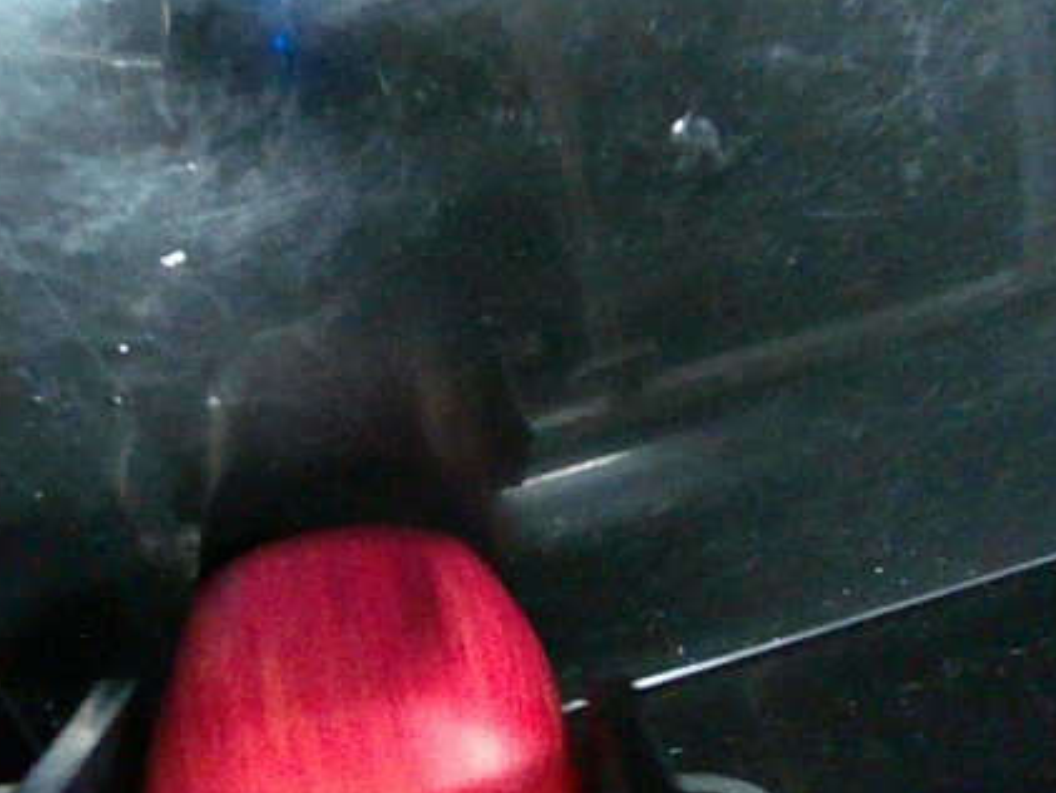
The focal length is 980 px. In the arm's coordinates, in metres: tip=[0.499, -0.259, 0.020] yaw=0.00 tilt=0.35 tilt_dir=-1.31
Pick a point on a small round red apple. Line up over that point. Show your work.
Small round red apple: pixel (362, 739)
Where the gripper would land: (362, 614)
Error right in the picture ≈ -0.001 m
Error up in the picture ≈ 0.026 m, after correcting for the viewing angle (in raw pixels, the point is below the landing spot)
Picture right, in the arm's axes = (cos(yaw), sin(yaw)) = (cos(0.00), sin(0.00)) = (1.000, 0.000)
Picture up, in the arm's axes = (-sin(yaw), cos(yaw)) = (0.000, 1.000)
Move = error right × picture right + error up × picture up = -0.001 × (1.000, 0.000) + 0.026 × (0.000, 1.000) = (-0.001, 0.026) m
Goal = tip + move = (0.499, -0.259) + (-0.001, 0.026) = (0.498, -0.233) m
Distance to move = √((-0.001)² + 0.026²) = 0.026 m
Lined up to begin with (within 0.02 m)? 0.026 ≥ 0.02, so no
